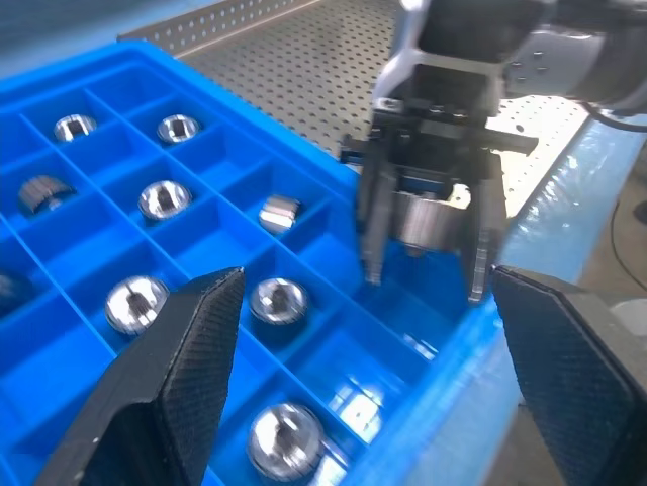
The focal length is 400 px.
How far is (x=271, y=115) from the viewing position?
0.394 m

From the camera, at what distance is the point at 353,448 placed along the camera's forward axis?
18.0cm

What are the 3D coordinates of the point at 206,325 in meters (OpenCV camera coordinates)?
(-0.022, 0.015, 0.076)

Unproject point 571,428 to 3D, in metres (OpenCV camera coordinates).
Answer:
(0.045, 0.032, 0.071)

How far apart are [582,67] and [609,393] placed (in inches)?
9.39

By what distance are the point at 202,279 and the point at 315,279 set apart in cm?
14.5

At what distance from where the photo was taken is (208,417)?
0.247ft

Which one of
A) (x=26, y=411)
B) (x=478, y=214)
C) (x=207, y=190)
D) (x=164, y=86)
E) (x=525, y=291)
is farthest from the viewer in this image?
(x=164, y=86)

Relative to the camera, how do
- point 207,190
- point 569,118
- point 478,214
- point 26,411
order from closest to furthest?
point 478,214, point 26,411, point 207,190, point 569,118

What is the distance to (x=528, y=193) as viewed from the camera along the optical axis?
0.327m

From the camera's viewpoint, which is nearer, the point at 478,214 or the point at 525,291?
the point at 525,291

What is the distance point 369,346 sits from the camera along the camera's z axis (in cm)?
22.8

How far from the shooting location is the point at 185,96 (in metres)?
0.321

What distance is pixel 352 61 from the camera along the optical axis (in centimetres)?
47.2

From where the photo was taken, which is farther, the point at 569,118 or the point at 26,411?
the point at 569,118

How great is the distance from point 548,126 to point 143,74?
15.87 inches

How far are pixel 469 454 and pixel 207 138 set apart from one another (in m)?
0.269

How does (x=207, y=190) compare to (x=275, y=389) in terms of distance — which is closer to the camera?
(x=275, y=389)

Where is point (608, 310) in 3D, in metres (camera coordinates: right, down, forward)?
(0.053, 0.011, 0.072)

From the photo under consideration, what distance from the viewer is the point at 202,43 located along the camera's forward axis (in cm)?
47.7

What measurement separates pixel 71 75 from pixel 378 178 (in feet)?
0.925

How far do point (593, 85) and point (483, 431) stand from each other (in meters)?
0.215

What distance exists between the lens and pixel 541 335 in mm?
80
